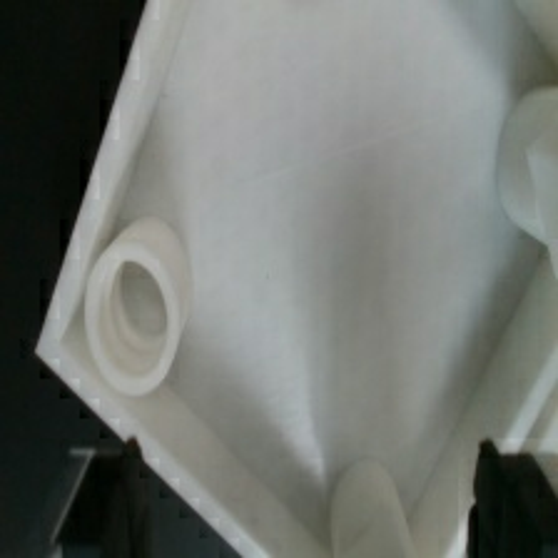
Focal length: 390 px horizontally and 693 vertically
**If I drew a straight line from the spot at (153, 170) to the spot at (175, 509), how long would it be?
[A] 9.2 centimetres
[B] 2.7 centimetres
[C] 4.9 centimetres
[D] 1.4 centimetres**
A

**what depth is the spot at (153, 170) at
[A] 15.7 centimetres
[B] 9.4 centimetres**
A

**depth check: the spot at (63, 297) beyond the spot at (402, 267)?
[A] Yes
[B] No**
B

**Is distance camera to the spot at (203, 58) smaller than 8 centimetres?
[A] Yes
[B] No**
B

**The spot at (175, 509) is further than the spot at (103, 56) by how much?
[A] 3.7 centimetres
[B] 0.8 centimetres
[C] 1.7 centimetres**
A

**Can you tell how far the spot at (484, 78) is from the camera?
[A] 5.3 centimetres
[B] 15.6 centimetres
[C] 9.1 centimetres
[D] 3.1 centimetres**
B

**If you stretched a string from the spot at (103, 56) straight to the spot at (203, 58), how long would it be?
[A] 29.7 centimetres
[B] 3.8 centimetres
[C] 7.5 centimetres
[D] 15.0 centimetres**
B

